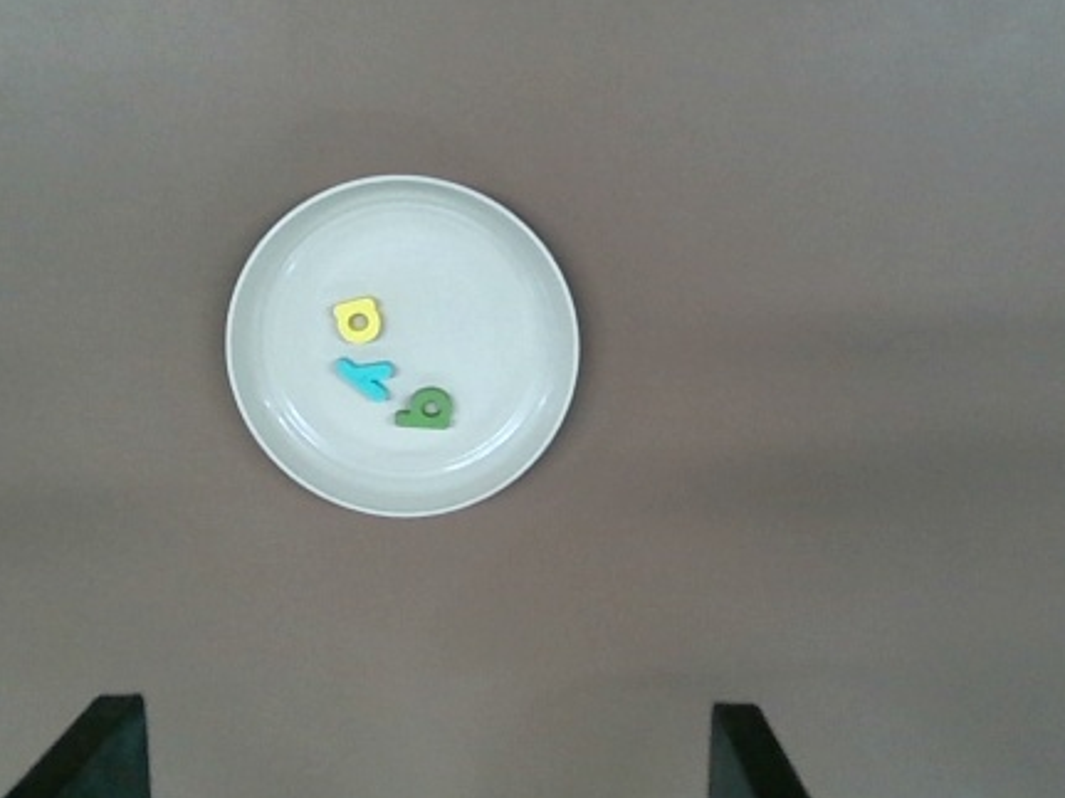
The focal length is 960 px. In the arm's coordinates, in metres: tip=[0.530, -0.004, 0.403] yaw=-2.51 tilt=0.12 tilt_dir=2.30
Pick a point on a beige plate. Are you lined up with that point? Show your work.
Beige plate: pixel (470, 273)
Going straight down, the gripper lands at: (465, 315)
Gap right in the image ~ 0.003 m
Gap up in the image ~ 0.025 m
Image right, in the arm's axes = (cos(yaw), sin(yaw)) = (cos(-2.51), sin(-2.51)) = (-0.807, -0.590)
Image up, in the arm's axes = (-sin(yaw), cos(yaw)) = (0.590, -0.807)
Move = gap right * image right + gap up * image up = 0.003 * (-0.807, -0.590) + 0.025 * (0.590, -0.807) = (0.012, -0.022) m
Goal = tip + move = (0.530, -0.004) + (0.012, -0.022) = (0.542, -0.026) m
Length of the move = sqrt(0.012**2 + (-0.022)**2) = 0.025 m
Lined up (within 0.02 m)? 0.025 >= 0.02, so no
